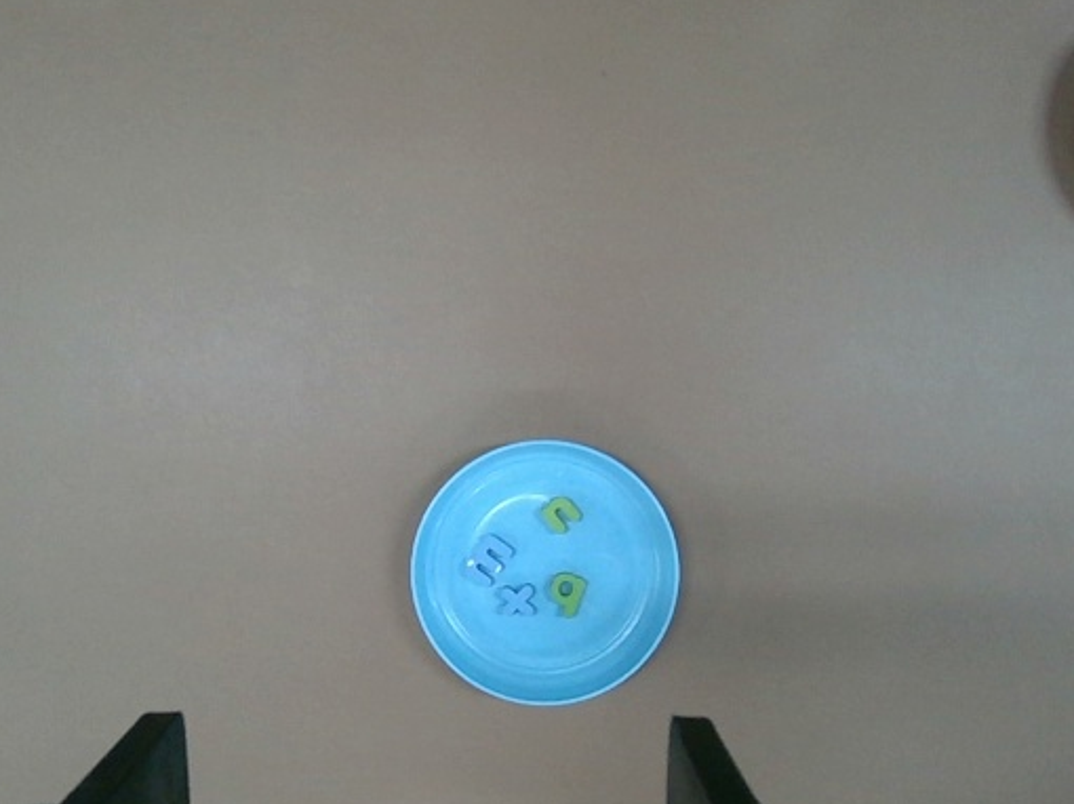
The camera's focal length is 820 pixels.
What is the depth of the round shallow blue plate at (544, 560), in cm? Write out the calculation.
Actual span ≈ 20.0 cm
Edges: (411, 572), (679, 572)
Apparent span = 679 - 411 = 268 px
Distance from the camera = focal length · actual span / apparent span = 820 · 20.0 / 268 = 61.2 cm
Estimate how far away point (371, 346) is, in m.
0.631
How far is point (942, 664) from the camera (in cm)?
62.8
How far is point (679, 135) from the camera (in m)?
0.620
